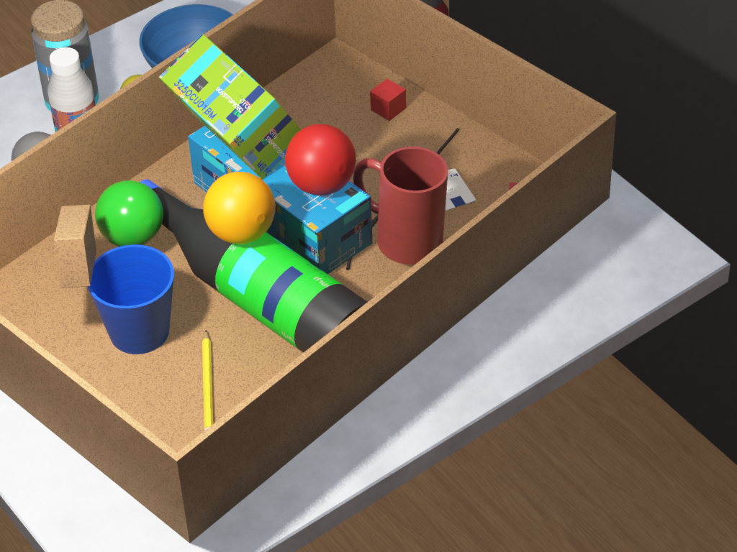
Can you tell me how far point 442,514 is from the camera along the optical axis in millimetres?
2622

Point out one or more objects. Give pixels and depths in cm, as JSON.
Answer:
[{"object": "cup", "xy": [130, 287], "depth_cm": 200.2}, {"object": "block", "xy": [388, 99], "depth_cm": 219.0}]

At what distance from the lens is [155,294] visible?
6.568 feet

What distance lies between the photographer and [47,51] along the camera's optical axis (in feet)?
7.080

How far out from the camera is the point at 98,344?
6.546ft

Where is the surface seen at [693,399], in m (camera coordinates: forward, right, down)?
(2.675, 0.429, 0.163)

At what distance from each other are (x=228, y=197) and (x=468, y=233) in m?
0.232

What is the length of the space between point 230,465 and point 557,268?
432mm

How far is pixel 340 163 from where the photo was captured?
198.5 cm

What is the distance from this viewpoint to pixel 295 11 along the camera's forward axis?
2.225 m

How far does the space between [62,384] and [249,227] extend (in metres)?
0.241

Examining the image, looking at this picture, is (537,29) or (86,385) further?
(537,29)

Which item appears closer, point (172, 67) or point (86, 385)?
point (86, 385)

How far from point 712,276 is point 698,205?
420 millimetres

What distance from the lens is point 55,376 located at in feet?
6.026

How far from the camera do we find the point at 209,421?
1914 millimetres

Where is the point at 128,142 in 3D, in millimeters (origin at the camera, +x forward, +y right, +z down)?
(2122, -251, -140)

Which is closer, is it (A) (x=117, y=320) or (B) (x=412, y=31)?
(A) (x=117, y=320)
